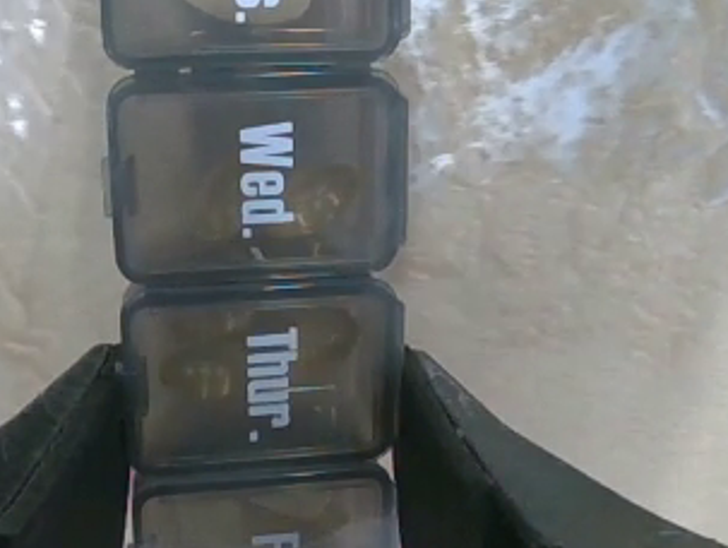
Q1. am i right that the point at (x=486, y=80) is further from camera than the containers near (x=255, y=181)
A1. yes

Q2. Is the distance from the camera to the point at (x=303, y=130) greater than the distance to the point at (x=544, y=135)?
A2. no

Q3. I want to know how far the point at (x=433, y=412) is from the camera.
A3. 11.7 cm

